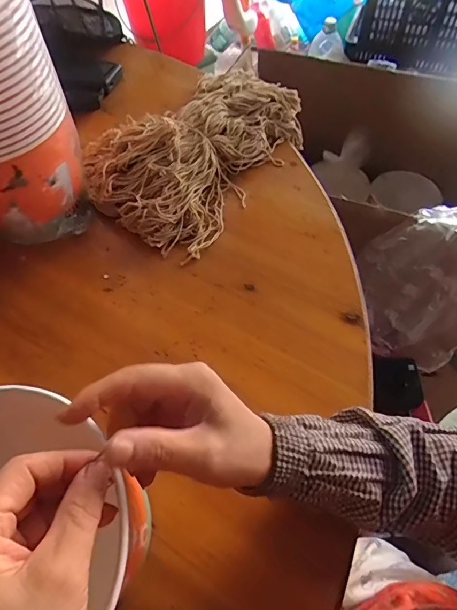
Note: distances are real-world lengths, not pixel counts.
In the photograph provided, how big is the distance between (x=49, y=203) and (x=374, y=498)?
1.436 ft

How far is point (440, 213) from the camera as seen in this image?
62.3cm

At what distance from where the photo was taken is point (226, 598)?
0.331m

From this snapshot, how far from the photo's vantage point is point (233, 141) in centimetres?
56.6

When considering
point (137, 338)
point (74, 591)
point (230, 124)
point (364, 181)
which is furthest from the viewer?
point (364, 181)

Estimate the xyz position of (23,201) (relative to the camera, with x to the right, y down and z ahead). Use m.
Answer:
(-0.230, -0.116, 0.473)

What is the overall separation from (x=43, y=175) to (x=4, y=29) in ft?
0.466

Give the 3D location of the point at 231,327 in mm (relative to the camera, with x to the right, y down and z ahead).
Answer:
(4, 24, 460)

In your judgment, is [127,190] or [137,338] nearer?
[137,338]

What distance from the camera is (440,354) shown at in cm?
72.1

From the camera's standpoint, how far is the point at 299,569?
0.336 m

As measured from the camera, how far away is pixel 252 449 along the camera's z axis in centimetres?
24.9

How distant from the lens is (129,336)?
45.3 centimetres

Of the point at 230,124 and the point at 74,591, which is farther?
the point at 230,124

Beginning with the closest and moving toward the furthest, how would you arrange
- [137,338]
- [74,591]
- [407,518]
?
1. [74,591]
2. [407,518]
3. [137,338]

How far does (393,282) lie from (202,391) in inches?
19.29

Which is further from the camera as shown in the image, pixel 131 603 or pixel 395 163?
pixel 395 163

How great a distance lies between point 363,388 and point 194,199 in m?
0.305

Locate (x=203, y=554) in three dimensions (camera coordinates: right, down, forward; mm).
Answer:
(-20, 201, 345)

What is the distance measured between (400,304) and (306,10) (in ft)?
6.924

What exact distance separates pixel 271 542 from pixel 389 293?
17.09 inches

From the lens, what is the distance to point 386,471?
30.2 cm

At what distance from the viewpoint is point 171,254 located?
510 millimetres
